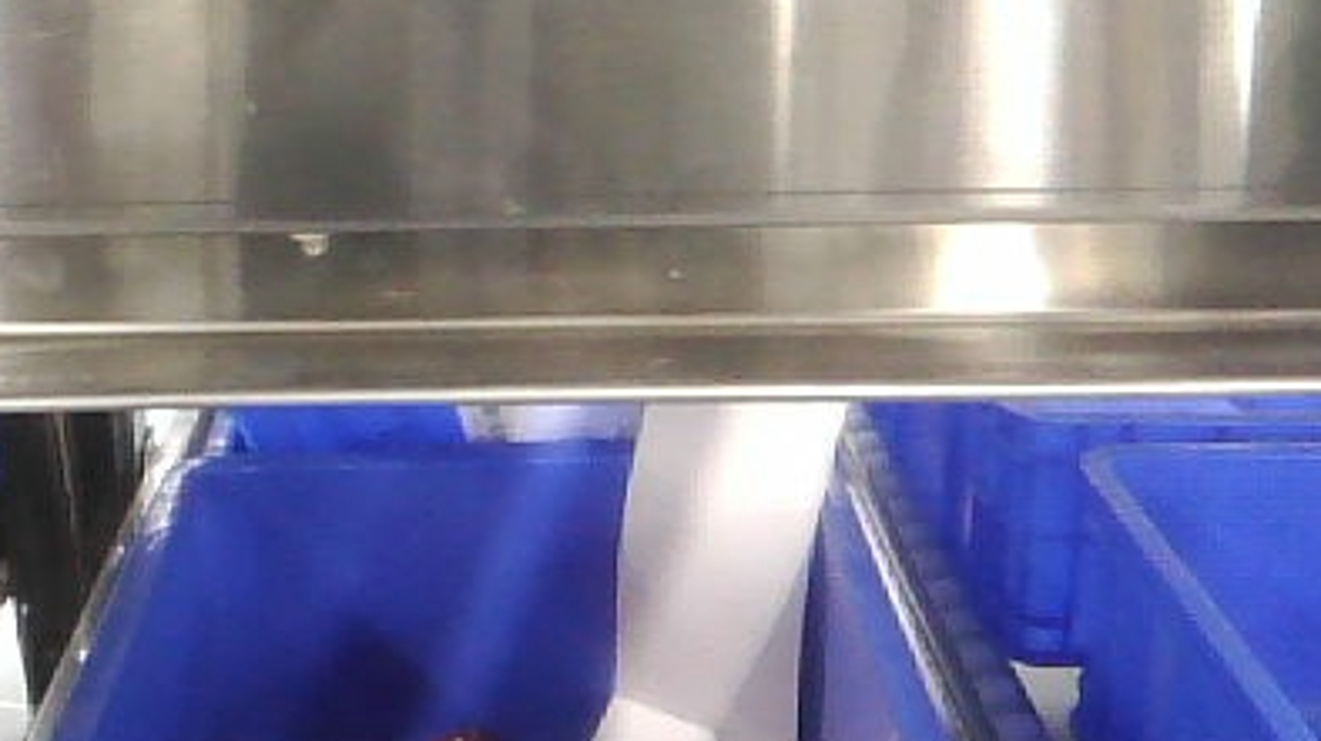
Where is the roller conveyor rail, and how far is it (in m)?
(984, 699), 0.977 m
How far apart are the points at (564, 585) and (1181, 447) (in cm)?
35.6
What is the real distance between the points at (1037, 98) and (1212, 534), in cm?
74.3
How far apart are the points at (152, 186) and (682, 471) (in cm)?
62.9
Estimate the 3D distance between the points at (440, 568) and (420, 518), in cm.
3.2
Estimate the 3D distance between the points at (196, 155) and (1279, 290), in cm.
19.7
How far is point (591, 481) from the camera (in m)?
0.875
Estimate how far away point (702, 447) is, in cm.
85.0
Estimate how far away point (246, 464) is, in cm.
89.4
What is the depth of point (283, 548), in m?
0.886
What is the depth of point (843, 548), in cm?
78.6
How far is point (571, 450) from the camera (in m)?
0.914
